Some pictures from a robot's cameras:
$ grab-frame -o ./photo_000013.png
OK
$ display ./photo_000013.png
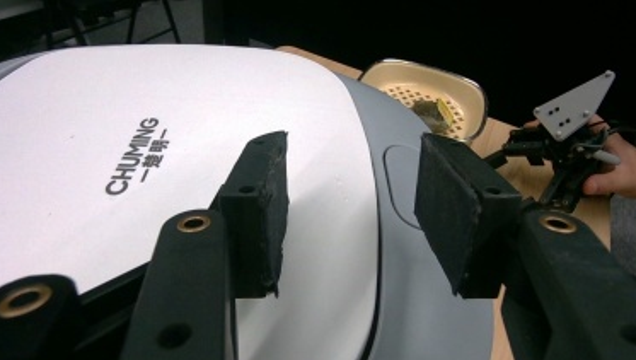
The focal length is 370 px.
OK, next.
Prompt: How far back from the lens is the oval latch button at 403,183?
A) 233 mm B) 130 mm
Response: B) 130 mm

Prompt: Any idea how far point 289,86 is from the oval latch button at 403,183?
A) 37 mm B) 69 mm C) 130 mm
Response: B) 69 mm

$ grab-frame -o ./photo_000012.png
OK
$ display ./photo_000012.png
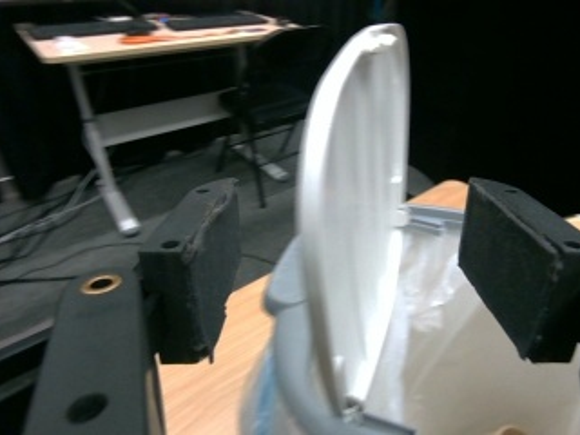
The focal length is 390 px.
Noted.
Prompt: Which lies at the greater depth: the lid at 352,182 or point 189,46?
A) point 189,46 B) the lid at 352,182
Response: A) point 189,46

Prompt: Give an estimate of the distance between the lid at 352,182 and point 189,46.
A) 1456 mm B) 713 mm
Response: A) 1456 mm

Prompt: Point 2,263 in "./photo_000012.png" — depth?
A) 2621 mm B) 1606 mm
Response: B) 1606 mm

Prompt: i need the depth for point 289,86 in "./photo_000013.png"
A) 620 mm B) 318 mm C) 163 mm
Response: C) 163 mm

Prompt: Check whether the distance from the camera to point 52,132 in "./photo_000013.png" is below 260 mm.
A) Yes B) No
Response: A) Yes

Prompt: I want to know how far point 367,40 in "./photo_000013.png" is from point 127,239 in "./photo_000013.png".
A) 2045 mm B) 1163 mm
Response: B) 1163 mm

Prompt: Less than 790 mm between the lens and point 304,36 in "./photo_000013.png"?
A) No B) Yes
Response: A) No

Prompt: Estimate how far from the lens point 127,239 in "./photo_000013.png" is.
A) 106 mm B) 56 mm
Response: A) 106 mm

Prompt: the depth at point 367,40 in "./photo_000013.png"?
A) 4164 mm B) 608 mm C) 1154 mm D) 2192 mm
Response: C) 1154 mm

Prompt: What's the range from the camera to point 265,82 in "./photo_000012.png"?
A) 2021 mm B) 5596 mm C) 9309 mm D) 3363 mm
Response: A) 2021 mm

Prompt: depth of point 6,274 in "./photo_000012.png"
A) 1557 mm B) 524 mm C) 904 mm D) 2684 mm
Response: A) 1557 mm

